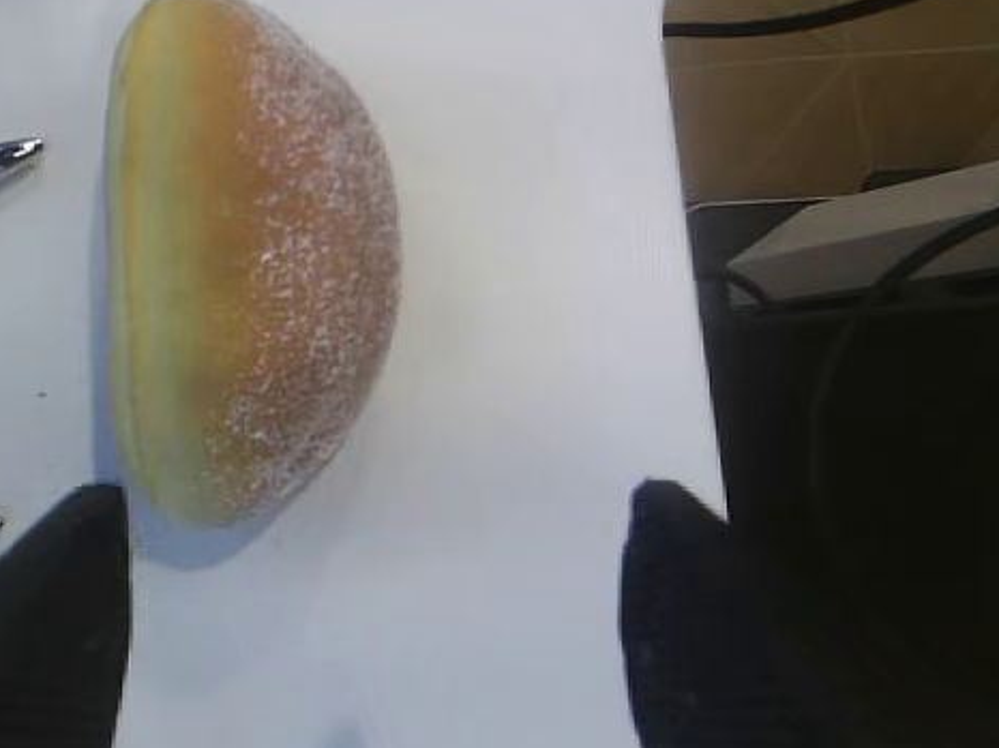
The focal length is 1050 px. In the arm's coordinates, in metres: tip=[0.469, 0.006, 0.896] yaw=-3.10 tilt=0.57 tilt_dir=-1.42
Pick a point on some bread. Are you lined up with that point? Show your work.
Bread: at (245, 256)
Where the gripper would land: (404, 527)
Gap right in the image ≈ -0.030 m
Gap up in the image ≈ 0.051 m
Image right, in the arm's axes = (cos(yaw), sin(yaw)) = (cos(-3.10), sin(-3.10)) = (-0.999, -0.042)
Image up, in the arm's axes = (-sin(yaw), cos(yaw)) = (0.042, -0.999)
Move = gap right * image right + gap up * image up = -0.030 * (-0.999, -0.042) + 0.051 * (0.042, -0.999) = (0.032, -0.050) m
New position = tip + move = (0.469, 0.006) + (0.032, -0.050) = (0.501, -0.044) m
Distance to move = sqrt(0.032^2 + (-0.050)^2) = 0.059 m
Lined up (within 0.02 m)? 0.059 >= 0.02, so no
